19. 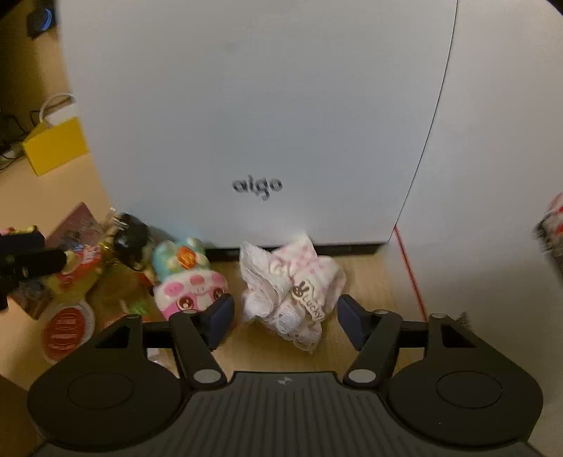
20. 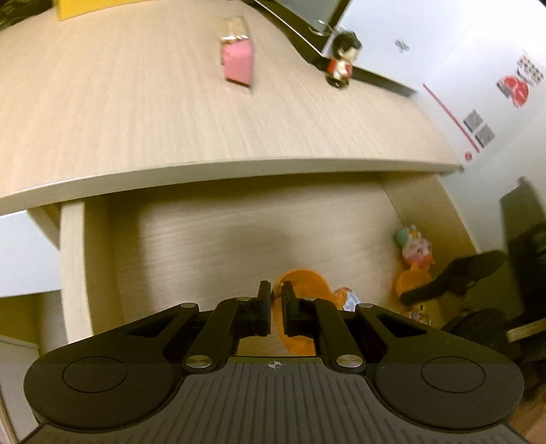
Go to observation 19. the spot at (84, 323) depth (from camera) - 148 millimetres
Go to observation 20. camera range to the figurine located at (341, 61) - 210 millimetres
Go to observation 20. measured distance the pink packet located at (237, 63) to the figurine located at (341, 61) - 119 millimetres
